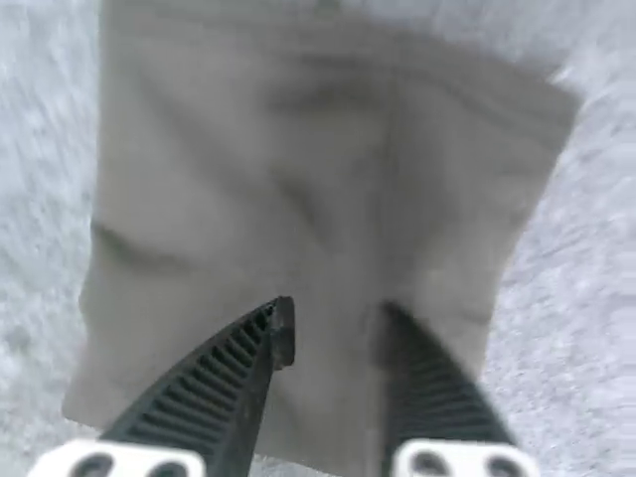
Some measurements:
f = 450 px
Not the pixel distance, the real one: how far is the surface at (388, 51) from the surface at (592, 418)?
Straight line: 181 mm.

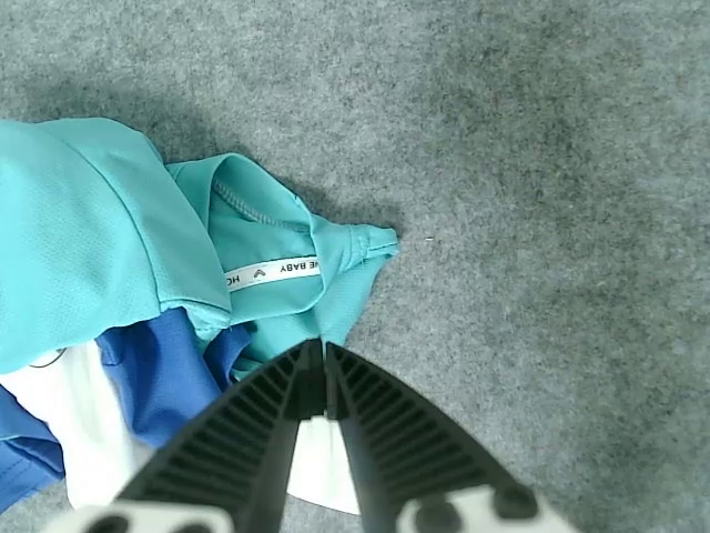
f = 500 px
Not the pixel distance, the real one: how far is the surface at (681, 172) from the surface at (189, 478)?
Straight line: 254 mm.

